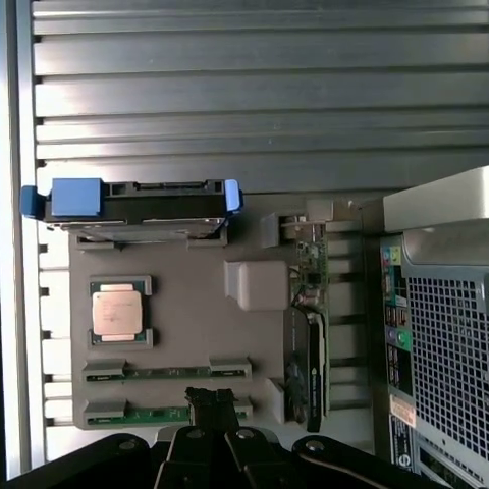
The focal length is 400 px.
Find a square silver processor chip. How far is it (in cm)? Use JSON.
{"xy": [116, 308], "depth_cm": 34.9}
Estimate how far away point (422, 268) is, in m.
0.30
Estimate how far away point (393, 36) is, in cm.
39.5
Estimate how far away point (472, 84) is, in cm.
39.5
